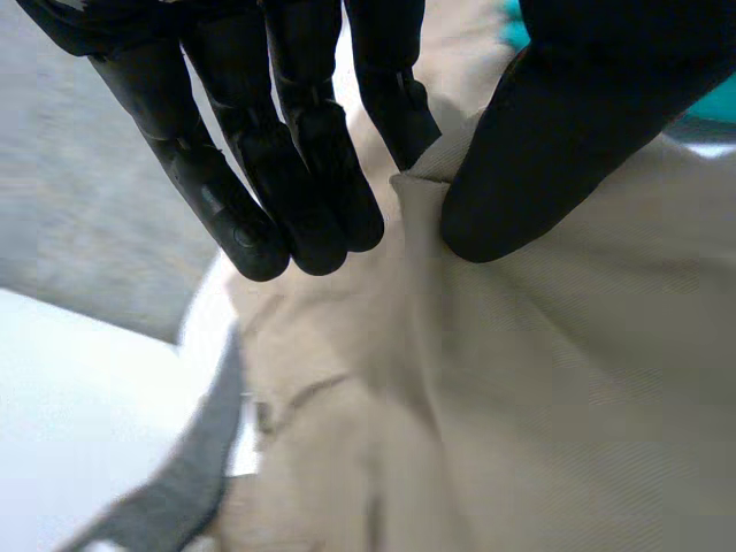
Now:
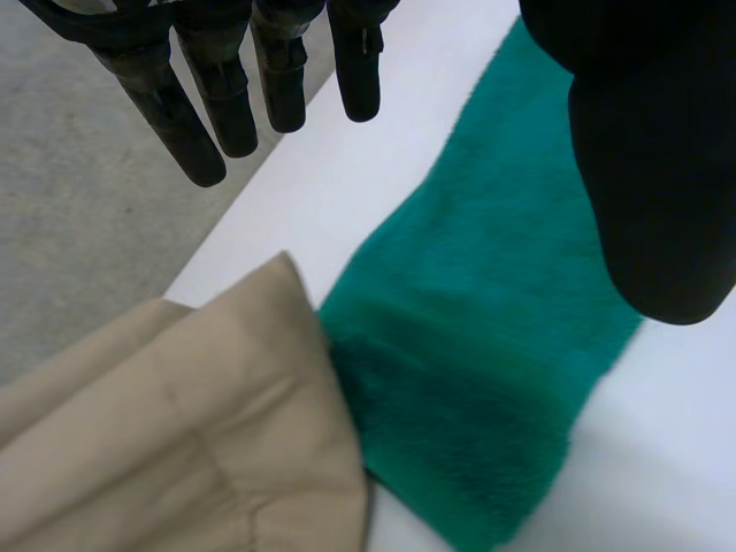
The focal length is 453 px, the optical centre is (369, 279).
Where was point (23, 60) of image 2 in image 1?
out of view
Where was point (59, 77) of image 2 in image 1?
out of view
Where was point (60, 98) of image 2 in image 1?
out of view
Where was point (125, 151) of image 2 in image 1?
out of view
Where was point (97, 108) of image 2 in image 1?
out of view
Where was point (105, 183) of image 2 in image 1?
out of view
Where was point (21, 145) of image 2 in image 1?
out of view
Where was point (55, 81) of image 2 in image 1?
out of view
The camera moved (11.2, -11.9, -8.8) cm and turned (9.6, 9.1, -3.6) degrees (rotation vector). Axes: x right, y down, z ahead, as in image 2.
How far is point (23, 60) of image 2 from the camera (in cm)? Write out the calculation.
Same point in image 1: out of view, so can't triangulate
Depth ≈ 48.2 cm
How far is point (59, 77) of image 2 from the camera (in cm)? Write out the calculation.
Same point in image 1: out of view, so can't triangulate
Depth ≈ 50.6 cm
